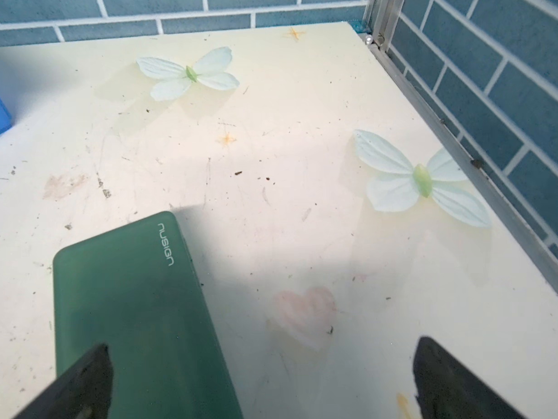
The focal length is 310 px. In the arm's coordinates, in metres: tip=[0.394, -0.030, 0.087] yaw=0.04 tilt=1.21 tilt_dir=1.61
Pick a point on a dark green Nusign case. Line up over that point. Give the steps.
Dark green Nusign case: pixel (127, 291)
Where the gripper would land: (260, 399)
Offset right in the image ≈ -0.069 m
Offset up in the image ≈ 0.040 m
Image right, in the arm's axes = (cos(yaw), sin(yaw)) = (cos(0.04), sin(0.04)) = (0.999, 0.040)
Image up, in the arm's axes = (-sin(yaw), cos(yaw)) = (-0.040, 0.999)
Move = offset right * image right + offset up * image up = -0.069 * (0.999, 0.040) + 0.040 * (-0.040, 0.999) = (-0.071, 0.037) m
New position = tip + move = (0.394, -0.030) + (-0.071, 0.037) = (0.323, 0.007) m
Length of the move = sqrt((-0.071)^2 + 0.037^2) = 0.080 m
Lined up before moving (within 0.02 m)? 0.080 >= 0.02, so no
